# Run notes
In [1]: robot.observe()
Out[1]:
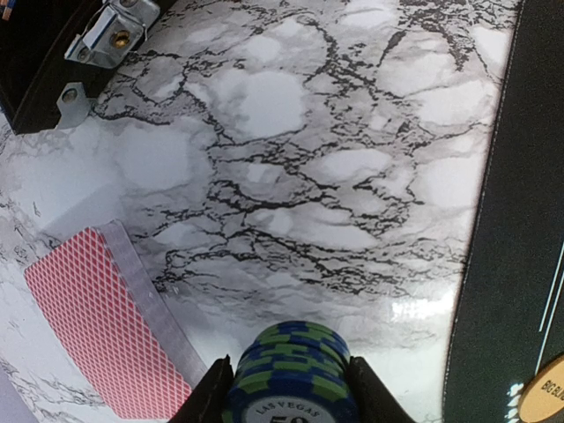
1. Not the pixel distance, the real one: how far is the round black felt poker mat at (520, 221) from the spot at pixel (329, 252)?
about 7.0 centimeters
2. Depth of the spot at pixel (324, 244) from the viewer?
about 9.5 centimeters
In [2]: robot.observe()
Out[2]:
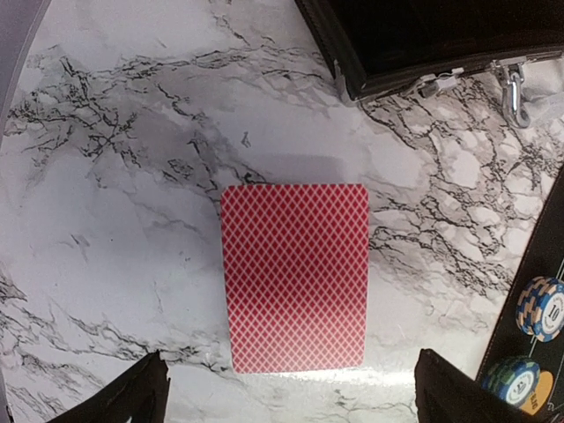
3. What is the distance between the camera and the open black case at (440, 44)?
about 11.2 centimeters
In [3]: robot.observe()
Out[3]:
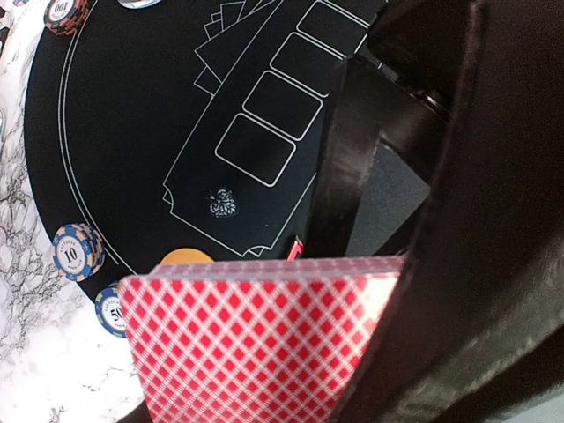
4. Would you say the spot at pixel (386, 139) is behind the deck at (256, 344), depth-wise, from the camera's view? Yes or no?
yes
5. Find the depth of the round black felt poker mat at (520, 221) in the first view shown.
about 8.3 centimeters
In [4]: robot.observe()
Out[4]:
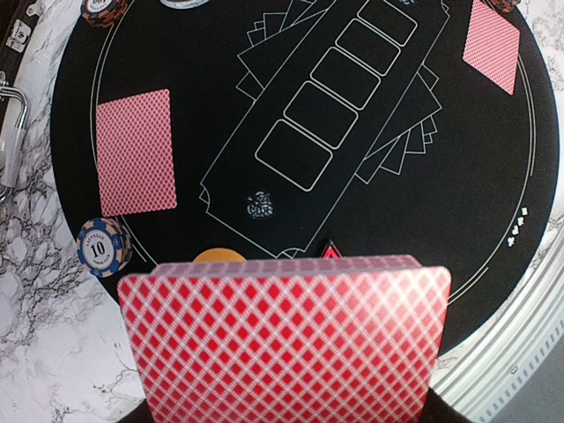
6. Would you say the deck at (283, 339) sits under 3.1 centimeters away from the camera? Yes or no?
no
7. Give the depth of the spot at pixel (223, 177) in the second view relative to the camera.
about 14.1 centimeters
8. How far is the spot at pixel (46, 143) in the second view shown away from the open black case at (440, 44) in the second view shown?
about 22.2 centimeters
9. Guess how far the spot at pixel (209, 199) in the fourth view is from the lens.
about 20.1 centimeters
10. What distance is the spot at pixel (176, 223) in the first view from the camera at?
about 10.0 centimeters
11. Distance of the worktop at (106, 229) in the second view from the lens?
about 13.9 centimeters
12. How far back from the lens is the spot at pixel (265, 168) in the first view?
about 9.2 centimeters
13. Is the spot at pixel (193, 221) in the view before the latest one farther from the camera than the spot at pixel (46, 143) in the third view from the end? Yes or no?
yes
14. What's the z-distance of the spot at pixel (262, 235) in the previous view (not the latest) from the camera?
about 19.9 centimeters
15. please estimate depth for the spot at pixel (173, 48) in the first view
about 8.5 centimeters
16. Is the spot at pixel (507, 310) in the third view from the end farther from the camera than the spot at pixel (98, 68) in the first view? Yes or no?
yes
